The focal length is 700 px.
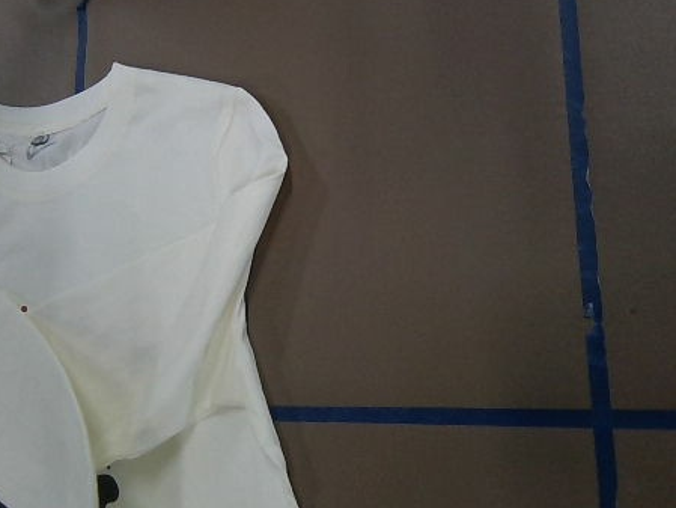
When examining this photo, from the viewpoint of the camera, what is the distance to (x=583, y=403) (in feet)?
1.276

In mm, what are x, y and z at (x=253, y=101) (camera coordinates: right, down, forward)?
(-62, -113, 510)

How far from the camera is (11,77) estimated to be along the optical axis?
0.628 meters

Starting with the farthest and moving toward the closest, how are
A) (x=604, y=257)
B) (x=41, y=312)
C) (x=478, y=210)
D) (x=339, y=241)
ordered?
(x=41, y=312)
(x=339, y=241)
(x=478, y=210)
(x=604, y=257)

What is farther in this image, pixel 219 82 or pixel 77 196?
pixel 77 196

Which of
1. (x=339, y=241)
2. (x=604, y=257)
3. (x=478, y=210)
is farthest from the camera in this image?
(x=339, y=241)

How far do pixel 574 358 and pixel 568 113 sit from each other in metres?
0.142

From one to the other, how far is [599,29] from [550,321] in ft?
0.575

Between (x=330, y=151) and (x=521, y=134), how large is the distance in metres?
0.130

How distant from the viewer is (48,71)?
608 mm

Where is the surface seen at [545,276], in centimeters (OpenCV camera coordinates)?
(12.0, 1.3, 40.6)

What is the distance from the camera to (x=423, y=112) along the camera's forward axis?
452mm

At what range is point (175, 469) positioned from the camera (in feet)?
1.630

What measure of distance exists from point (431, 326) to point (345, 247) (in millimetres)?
78

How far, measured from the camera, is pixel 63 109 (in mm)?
594

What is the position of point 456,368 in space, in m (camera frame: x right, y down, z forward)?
(0.071, 0.068, 0.422)

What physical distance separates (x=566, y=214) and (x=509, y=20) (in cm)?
13.0

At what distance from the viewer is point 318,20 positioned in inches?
19.52

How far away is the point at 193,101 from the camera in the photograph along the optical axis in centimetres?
53.5

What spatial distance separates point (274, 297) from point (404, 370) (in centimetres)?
10.5

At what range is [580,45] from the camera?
41.3cm

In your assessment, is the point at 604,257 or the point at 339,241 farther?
the point at 339,241

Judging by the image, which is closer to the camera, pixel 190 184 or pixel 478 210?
pixel 478 210
